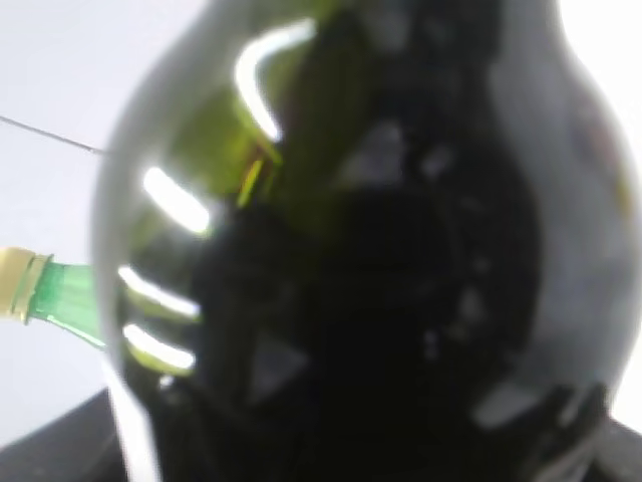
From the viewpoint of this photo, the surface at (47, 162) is 13 inches away.
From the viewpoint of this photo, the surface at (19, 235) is 13 inches away.
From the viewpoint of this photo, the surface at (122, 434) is 3 inches away.
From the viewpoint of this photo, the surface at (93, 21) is 13 inches away.
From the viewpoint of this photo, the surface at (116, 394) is 3 inches away.
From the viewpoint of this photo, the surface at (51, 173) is 13 inches away.
